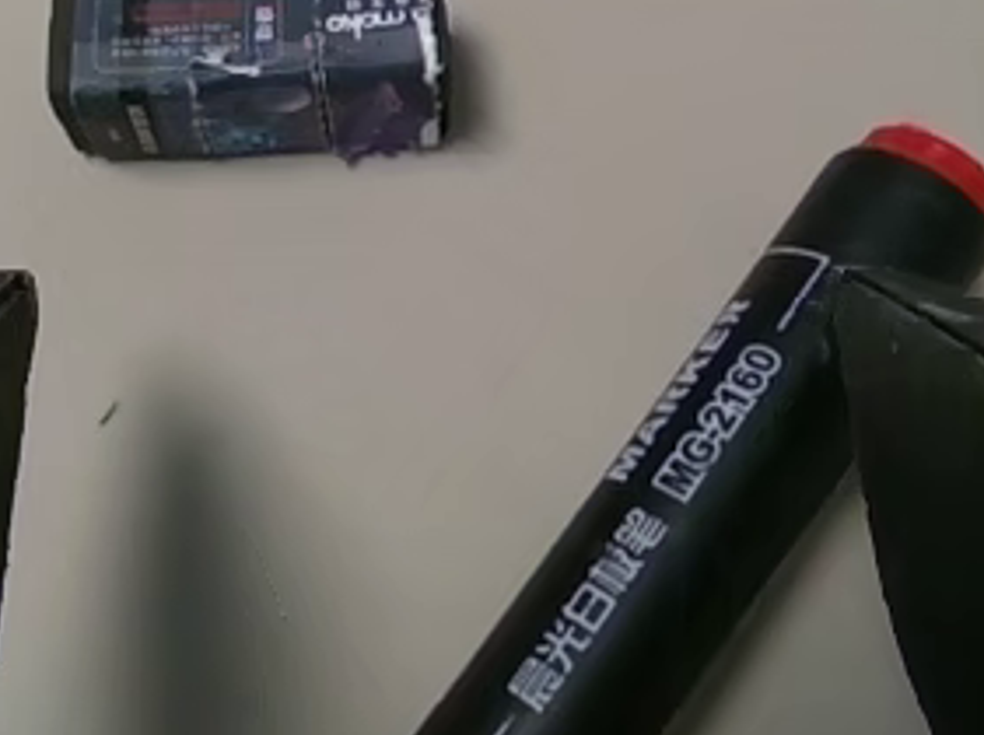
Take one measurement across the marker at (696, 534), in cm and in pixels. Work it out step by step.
True span ≈ 1.7 cm
Edge pixels: (608, 471), (764, 583)
Apparent span = sqrt((764 - 608)^2 + (583 - 471)^2) = 192 px
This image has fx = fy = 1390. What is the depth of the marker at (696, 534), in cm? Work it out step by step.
Depth = focal length * true span / apparent span = 1390 * 1.7 / 192 = 12.3 cm
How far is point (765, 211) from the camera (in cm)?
14.9
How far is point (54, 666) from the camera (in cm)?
13.3
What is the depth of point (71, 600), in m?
0.136
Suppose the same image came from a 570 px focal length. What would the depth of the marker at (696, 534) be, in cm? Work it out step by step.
Depth = focal length * true span / apparent span = 570 * 1.7 / 192 = 5.0 cm
